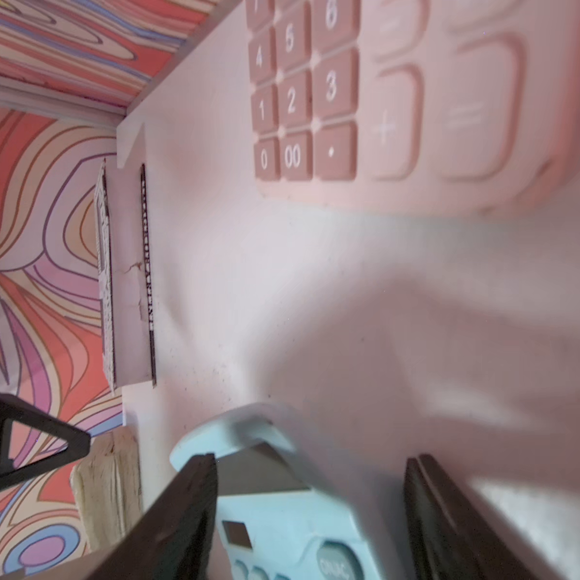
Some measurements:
(1) Is the gripper pointing at the pink calculator seen at [415, 103] tightly enough, meaning within 44mm? True or false?
Solution: false
(2) Tool tip moves 45mm along its heading. Still short of the pink calculator seen at [415, 103] afterwards? True or false?
Solution: false
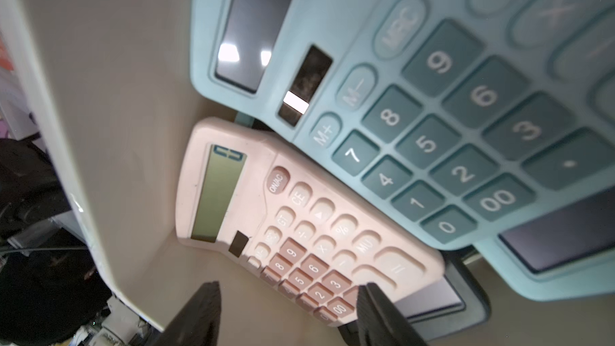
(3) Is the gripper pointing at the pale pink plastic calculator seen at [262, 208] tightly enough, meaning within 34mm? True or false?
Solution: true
(4) Tool tip moves 30mm along its heading. Still short of the blue calculator seen at [443, 79] afterwards? True or false?
Solution: false
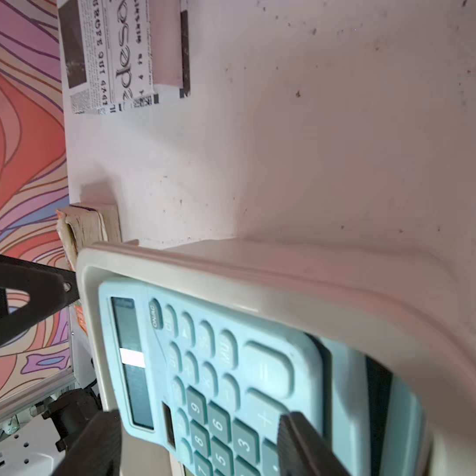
(5) Tool tip moves 20mm along its heading. Still short of the blue calculator seen at [211, 369] afterwards? True or false?
Solution: true
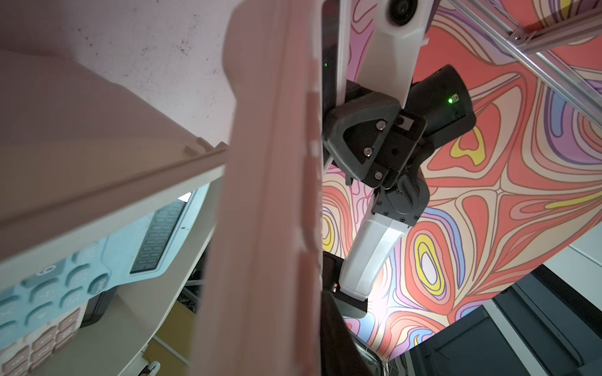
(6) Tool tip moves 80mm along its heading. Still short of the blue calculator seen at [134, 255] afterwards? True or false?
Solution: false
